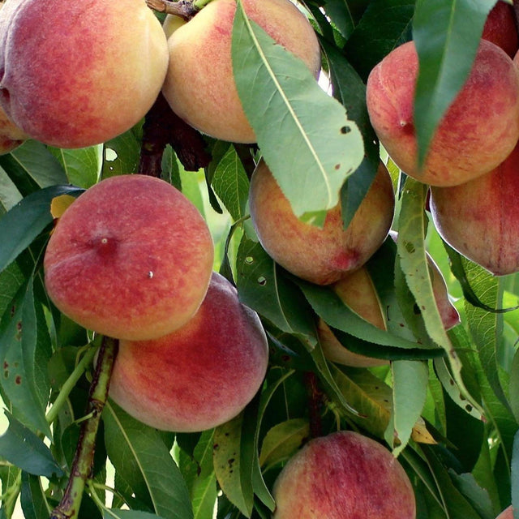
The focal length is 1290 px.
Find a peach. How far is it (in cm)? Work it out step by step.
Location: (130, 259)
Opposite edges: (47, 291), (206, 226)
Apparent size = √((206 − 47)² + (291 − 226)²) = 172 px
Physical size ≈ 7.0 cm
Distance from the camera = focal length × physical size ÷ apparent size = 1290 × 7.0 ÷ 172 = 52.5 cm
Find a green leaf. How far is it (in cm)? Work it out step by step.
Location: (422, 276)
Opposite edges: (406, 179), (473, 413)
Apparent size = √((473 − 406)² + (413 − 179)²) = 243 px
Physical size ≈ 10.4 cm
Distance from the camera = focal length × physical size ÷ apparent size = 1290 × 10.4 ÷ 243 = 55.2 cm
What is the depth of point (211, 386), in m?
0.573
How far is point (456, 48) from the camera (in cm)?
46.0
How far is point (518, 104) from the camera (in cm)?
51.2
